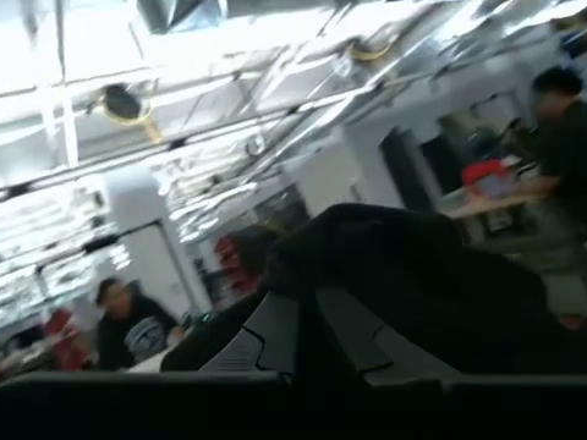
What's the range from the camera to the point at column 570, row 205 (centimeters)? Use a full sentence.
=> Seen from the camera, the point at column 570, row 205 lies at a depth of 217 cm.
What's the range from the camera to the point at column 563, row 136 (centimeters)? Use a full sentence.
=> Seen from the camera, the point at column 563, row 136 lies at a depth of 210 cm.
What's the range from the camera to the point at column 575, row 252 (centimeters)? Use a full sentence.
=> Seen from the camera, the point at column 575, row 252 lies at a depth of 245 cm.
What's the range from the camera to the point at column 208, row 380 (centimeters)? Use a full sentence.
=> Seen from the camera, the point at column 208, row 380 lies at a depth of 3 cm.
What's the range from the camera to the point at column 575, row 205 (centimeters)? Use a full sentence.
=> Seen from the camera, the point at column 575, row 205 lies at a depth of 215 cm.
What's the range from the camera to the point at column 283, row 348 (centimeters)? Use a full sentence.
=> Seen from the camera, the point at column 283, row 348 lies at a depth of 6 cm.
